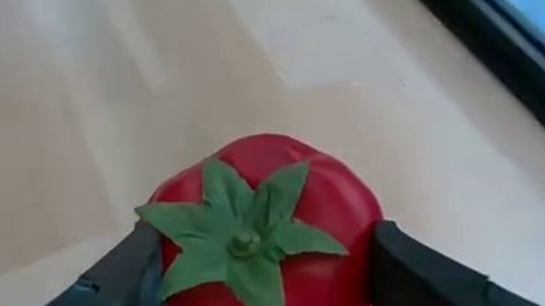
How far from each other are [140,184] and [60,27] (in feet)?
0.309

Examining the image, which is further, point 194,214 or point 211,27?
point 211,27

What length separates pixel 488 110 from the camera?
232 mm

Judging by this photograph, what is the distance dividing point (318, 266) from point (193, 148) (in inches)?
4.01

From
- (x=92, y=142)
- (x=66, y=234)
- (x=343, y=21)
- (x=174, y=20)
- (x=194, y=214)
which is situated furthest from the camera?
(x=343, y=21)

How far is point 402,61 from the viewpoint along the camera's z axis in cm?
23.9

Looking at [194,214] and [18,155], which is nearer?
[194,214]

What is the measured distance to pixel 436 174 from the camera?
0.670 feet

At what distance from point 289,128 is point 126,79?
76 millimetres

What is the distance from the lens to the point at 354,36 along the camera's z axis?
0.242 meters

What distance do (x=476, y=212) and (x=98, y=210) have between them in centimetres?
15.3

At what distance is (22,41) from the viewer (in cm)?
19.8

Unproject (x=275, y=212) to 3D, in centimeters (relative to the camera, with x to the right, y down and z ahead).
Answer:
(0.0, 1.3, 10.2)

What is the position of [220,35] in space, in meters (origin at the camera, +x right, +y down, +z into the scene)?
(-0.026, -0.058, 0.224)

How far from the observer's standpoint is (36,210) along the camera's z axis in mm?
157

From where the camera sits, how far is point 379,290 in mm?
98

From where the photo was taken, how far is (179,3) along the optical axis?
0.758ft

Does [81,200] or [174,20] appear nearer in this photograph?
[81,200]

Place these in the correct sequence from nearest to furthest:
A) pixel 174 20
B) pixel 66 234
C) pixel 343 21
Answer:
pixel 66 234 < pixel 174 20 < pixel 343 21

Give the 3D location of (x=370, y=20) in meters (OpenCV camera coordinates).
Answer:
(0.051, -0.071, 0.252)

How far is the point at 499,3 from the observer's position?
25.1 cm

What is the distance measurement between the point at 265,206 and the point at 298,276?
0.018m

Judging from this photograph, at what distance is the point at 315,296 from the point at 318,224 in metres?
0.016
